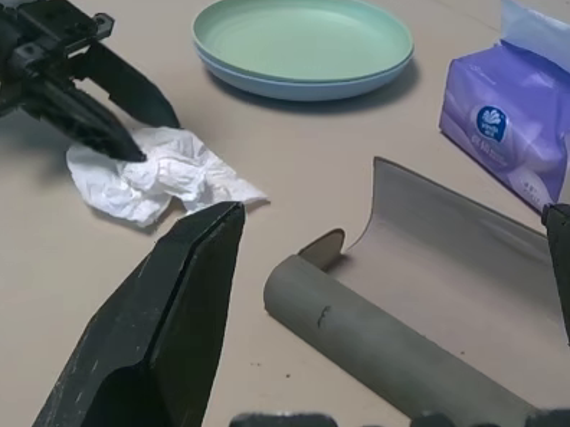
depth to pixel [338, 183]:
35.7 cm
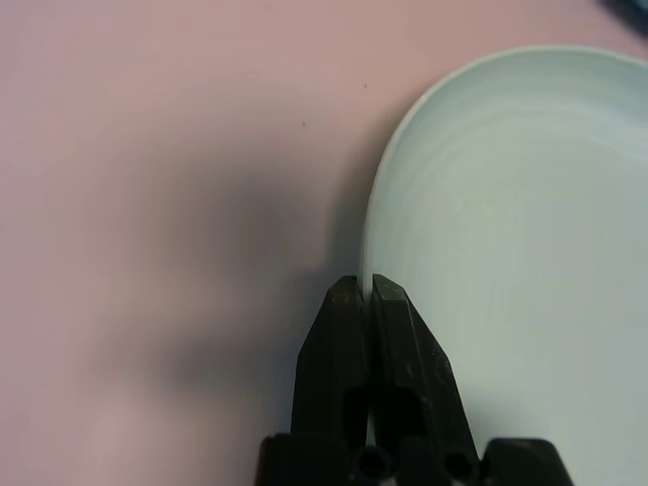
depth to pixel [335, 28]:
16.2 cm
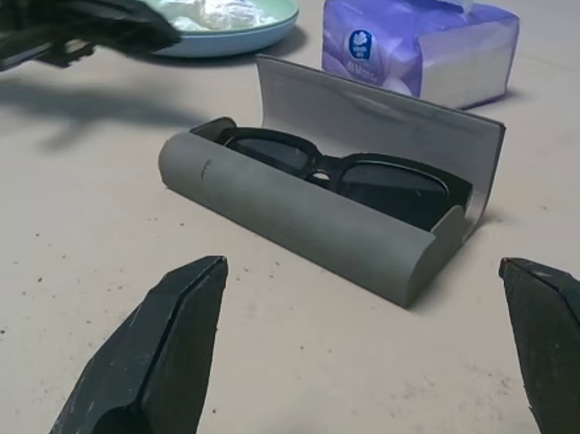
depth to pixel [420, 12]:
36.6 cm
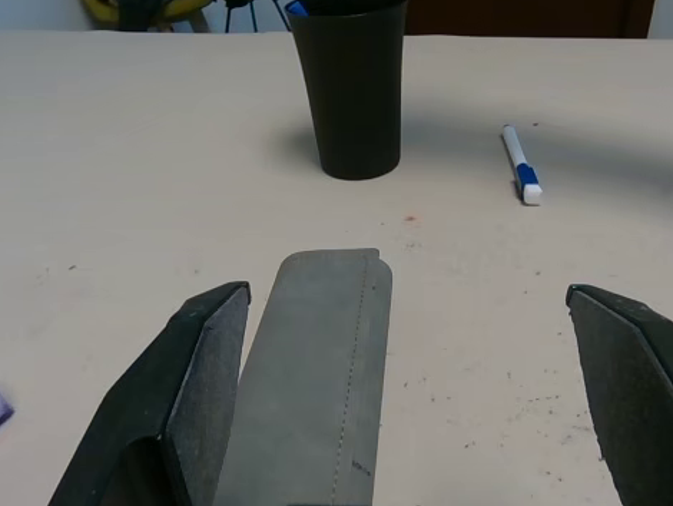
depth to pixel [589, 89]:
49.0 cm
